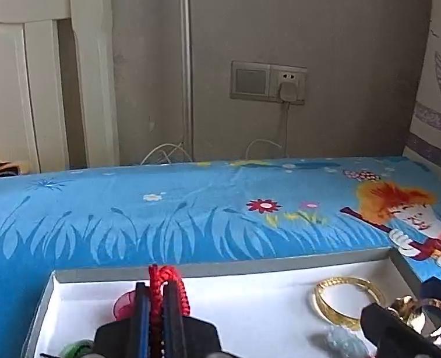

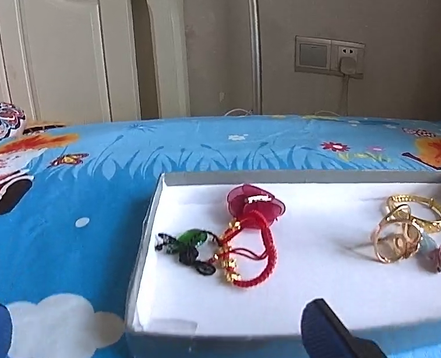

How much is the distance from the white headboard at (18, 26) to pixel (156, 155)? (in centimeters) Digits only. 72.3
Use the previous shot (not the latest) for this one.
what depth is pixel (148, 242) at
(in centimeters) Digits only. 33.8
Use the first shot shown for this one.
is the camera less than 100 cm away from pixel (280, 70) Yes.
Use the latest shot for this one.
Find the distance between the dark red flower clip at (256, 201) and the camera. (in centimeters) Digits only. 27.8
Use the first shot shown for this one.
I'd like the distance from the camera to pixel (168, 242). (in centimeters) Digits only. 34.2
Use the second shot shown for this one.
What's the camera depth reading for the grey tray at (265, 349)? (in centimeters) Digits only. 16.1
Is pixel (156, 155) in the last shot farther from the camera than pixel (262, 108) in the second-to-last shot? No.
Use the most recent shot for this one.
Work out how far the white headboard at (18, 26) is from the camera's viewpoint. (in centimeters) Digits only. 80.9
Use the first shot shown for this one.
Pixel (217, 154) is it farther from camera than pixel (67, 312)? Yes.
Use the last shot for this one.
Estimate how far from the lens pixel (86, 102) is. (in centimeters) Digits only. 89.3
